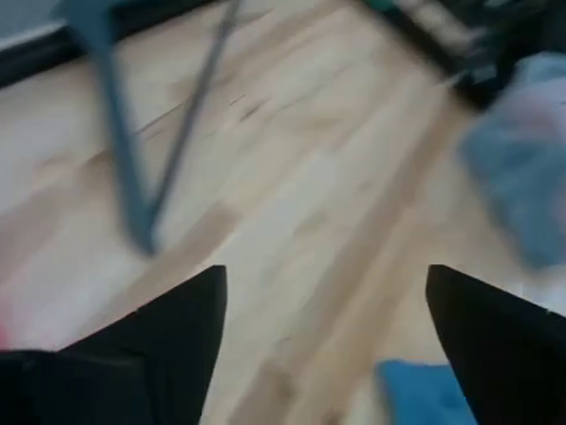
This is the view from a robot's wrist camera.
From where the picture was taken, the surface at 423,392 is about 13.1 inches away.
The actual distance between the surface at 449,320 and the surface at 498,197 is close to 19.0 inches.
From where the picture was taken, the surface at 471,325 is about 3.3 inches away.
In camera coordinates, the surface at 41,331 has a depth of 10.3 inches.
From where the picture was taken, the surface at 498,197 is about 19.8 inches away.
